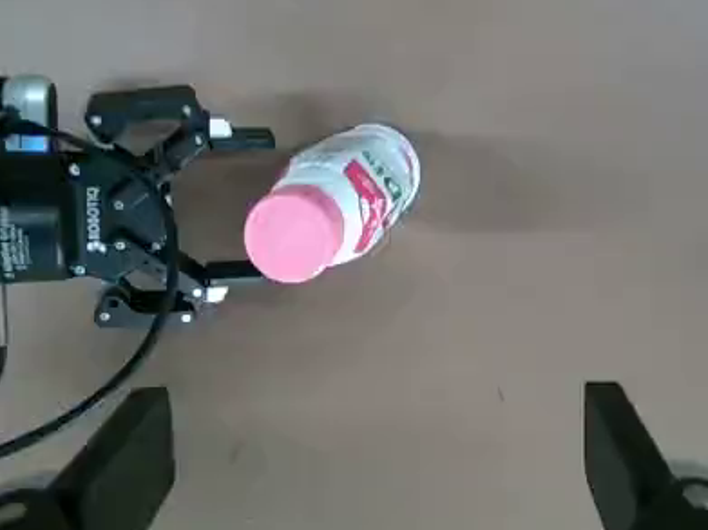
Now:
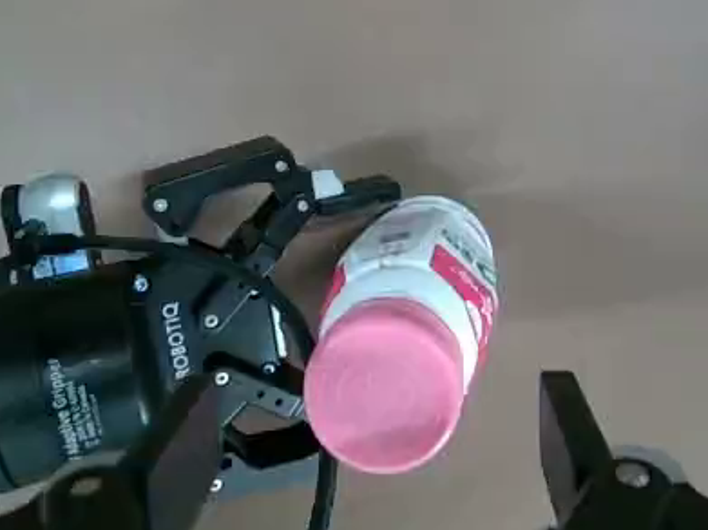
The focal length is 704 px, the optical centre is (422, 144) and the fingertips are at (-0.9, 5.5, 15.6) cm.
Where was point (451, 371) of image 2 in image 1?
[331, 239]
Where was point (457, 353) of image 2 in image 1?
[337, 229]
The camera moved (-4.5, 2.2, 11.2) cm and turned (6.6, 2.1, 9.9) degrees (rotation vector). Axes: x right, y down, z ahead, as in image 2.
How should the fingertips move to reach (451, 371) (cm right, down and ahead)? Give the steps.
Same point in image 1: (331, 239)
Lens distortion: small
Corrected for the turn = (331, 239) rotated by (-6.6, -2.1, -9.9) degrees = (328, 341)
Disparity in x = 328 - 451 = -123 px
Pixels from centre = 328 - 422 = -94 px
Depth = (focal length * move right - pixels from centre * move ahead) / disparity = (704 * (-4.5) - (-94) * 11.2) / (-123) = (-3168 - (-1052.8)) / (-123) = -2115.2 / (-123) = 17.2 cm
Right of the camera = (x - centre x) * depth / focal length = (451 - 422) * 17.2 / 704 = 0.7 cm
Down from the camera = (y - centre y) * depth / focal length = (371 - 144) * 17.2 / 704 = 5.5 cm
From the fingertips = (right, down, depth) - fingertips = (0.7, 5.5, 17.2) - (-0.9, 5.5, 15.6) = (1.6, 0.0, 1.6) cm
Would the fingertips close on that exact spot? no
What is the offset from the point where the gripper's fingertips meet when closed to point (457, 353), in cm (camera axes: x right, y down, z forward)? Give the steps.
Same point in image 1: (337, 229)
Lens distortion: small
Corrected for the turn = (337, 229) rotated by (-6.6, -2.1, -9.9) degrees = (332, 329)
Disparity in x = 332 - 457 = -125 px
Pixels from centre = 332 - 422 = -90 px
Depth = (focal length * move right - pixels from centre * move ahead) / disparity = (704 * (-4.5) - (-90) * 11.2) / (-125) = (-3168 - (-1008)) / (-125) = -2160 / (-125) = 17.3 cm
Right of the camera = (x - centre x) * depth / focal length = (457 - 422) * 17.3 / 704 = 0.9 cm
Down from the camera = (y - centre y) * depth / focal length = (353 - 144) * 17.3 / 704 = 5.1 cm
From the fingertips = (right, down, depth) - fingertips = (0.9, 5.1, 17.3) - (-0.9, 5.5, 15.6) = (1.8, -0.4, 1.7) cm
Would the fingertips close on that exact spot? no
